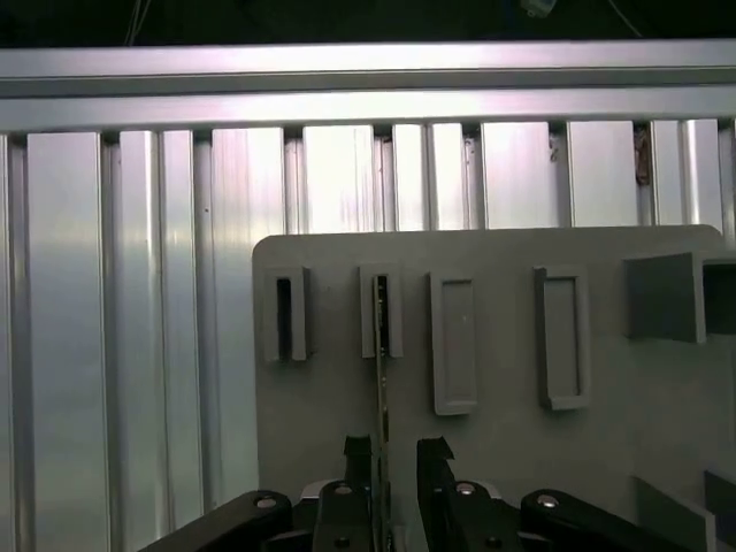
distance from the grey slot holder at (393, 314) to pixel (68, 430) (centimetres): 15.0
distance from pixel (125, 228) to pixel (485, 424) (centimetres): 17.7
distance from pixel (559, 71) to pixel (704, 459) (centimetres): 18.3
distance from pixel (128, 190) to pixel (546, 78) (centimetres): 19.5
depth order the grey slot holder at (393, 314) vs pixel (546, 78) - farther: pixel (546, 78)
